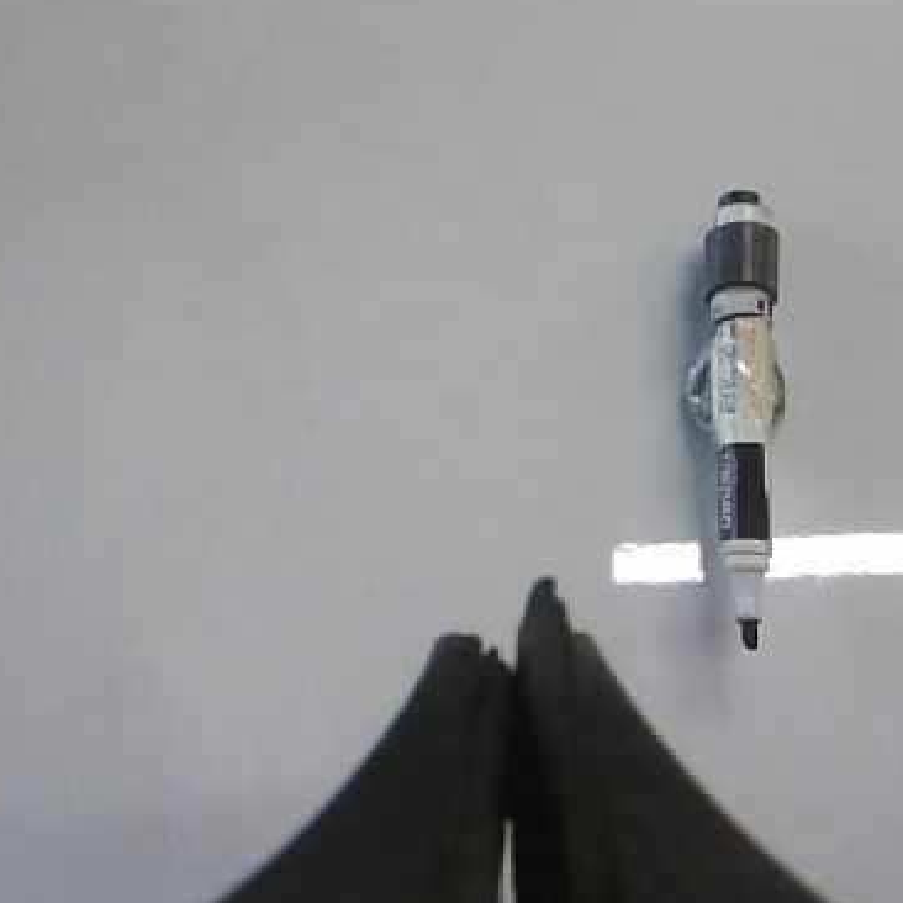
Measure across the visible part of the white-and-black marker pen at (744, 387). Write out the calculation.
Physical size ≈ 13.6 cm
Opposite edges: (741, 191), (748, 647)
Size in the image = sqrt((748 - 741)^2 + (647 - 191)^2) = 456 px
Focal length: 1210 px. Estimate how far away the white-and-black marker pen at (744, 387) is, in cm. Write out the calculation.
Depth = focal length * physical size / size in the image = 1210 * 13.6 / 456 = 36.1 cm
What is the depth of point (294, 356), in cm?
38.9
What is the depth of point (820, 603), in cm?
37.0
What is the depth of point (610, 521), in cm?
37.6
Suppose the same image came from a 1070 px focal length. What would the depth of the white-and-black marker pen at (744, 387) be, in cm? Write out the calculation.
Depth = focal length * physical size / size in the image = 1070 * 13.6 / 456 = 31.9 cm
